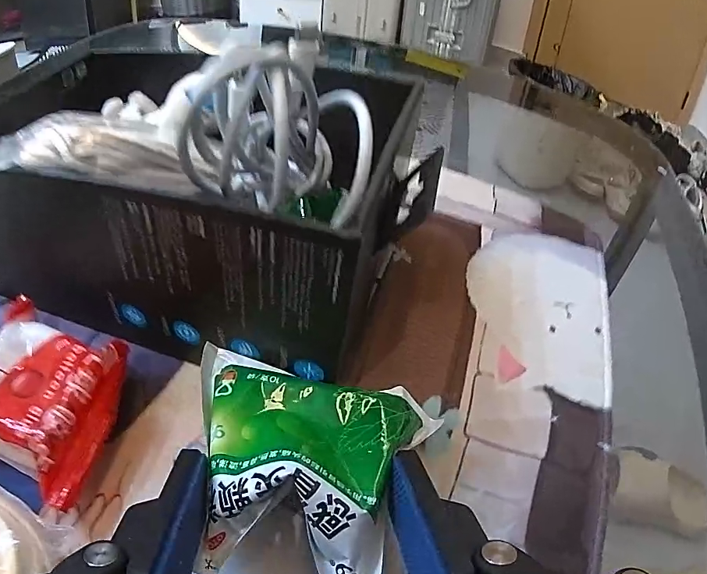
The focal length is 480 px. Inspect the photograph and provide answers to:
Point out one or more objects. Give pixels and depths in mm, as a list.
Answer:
- black box (198, 267): 129 mm

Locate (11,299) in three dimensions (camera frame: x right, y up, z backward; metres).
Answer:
(-0.151, -0.001, -0.174)

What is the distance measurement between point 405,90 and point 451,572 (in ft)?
0.597

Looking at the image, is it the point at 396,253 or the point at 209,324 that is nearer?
the point at 209,324

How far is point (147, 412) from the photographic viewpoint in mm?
149

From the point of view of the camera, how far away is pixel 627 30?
1781 millimetres

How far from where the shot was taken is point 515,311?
209mm

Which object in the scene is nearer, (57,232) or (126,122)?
(57,232)

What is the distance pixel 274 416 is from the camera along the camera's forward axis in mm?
113

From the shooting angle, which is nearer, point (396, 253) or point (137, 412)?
point (137, 412)

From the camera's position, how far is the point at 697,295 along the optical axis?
0.261 m

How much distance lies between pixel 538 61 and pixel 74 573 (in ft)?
8.185

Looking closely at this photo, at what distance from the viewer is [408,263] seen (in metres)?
0.221

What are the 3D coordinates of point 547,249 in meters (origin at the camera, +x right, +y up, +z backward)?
(0.106, 0.022, -0.248)

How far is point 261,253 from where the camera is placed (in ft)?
0.391

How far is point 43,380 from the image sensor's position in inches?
4.92

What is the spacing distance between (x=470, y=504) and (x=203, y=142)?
0.133 m

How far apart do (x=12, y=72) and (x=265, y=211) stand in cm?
118.9
